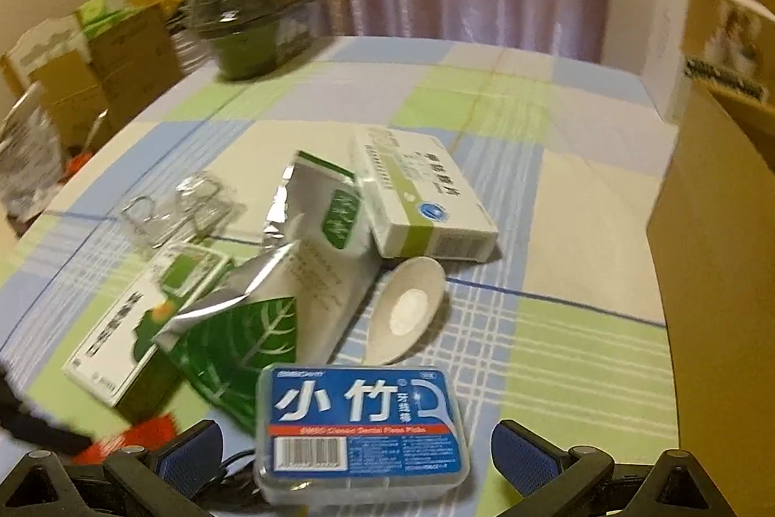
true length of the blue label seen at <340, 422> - 3 inches
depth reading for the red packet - 8 inches
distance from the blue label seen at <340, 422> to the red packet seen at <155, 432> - 4 inches
